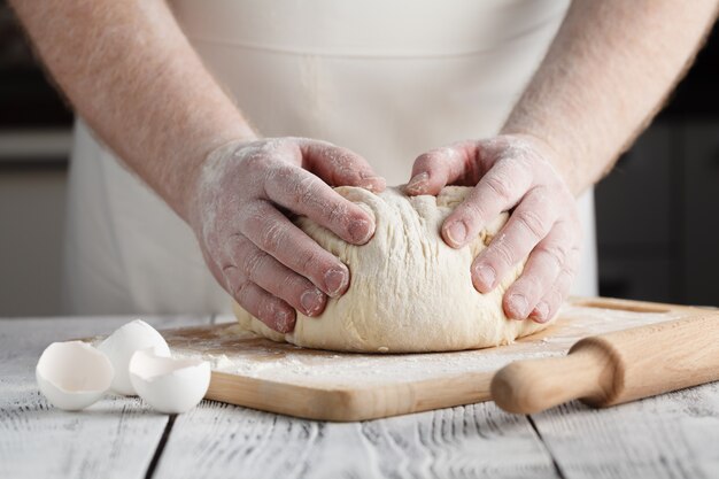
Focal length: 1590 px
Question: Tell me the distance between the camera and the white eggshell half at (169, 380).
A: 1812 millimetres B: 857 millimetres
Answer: B

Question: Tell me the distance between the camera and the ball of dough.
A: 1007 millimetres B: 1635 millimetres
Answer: A

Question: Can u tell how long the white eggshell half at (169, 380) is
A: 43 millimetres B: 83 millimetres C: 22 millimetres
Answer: A

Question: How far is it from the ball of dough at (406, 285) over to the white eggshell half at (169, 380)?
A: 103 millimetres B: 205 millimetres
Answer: B

